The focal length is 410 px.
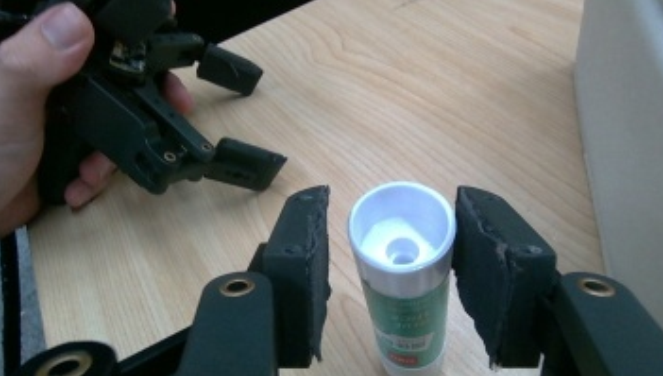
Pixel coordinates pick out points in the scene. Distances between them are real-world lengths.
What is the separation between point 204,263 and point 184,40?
14.1cm

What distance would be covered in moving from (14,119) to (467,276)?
0.668 feet

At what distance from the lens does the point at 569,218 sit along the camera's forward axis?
0.193 metres

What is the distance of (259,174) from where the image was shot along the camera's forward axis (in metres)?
0.225

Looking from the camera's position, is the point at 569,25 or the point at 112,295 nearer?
the point at 112,295

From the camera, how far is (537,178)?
0.691 feet

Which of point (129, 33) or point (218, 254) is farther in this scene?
point (218, 254)

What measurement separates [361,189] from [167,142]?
3.98 inches

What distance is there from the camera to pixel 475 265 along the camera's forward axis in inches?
3.32

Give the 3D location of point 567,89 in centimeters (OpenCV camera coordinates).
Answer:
(14.9, -6.2, 25.0)

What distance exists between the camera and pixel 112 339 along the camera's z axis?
0.652ft

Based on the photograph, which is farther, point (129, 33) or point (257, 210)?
point (257, 210)

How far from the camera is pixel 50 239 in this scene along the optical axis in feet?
0.815

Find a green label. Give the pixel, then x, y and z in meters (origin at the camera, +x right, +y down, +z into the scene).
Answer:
[403,312], at (0.017, 0.029, 0.094)

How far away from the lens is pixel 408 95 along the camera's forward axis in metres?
0.272

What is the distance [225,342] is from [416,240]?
52 mm

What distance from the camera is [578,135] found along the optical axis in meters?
0.225

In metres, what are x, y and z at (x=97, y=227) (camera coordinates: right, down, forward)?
(-0.136, 0.023, 0.247)
